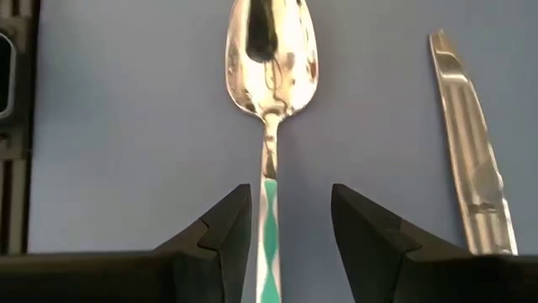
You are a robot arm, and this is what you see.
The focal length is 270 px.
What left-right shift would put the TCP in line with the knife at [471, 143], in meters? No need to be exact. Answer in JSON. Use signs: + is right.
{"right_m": 0.07}
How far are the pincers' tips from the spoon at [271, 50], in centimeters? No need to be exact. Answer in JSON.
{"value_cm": 6}
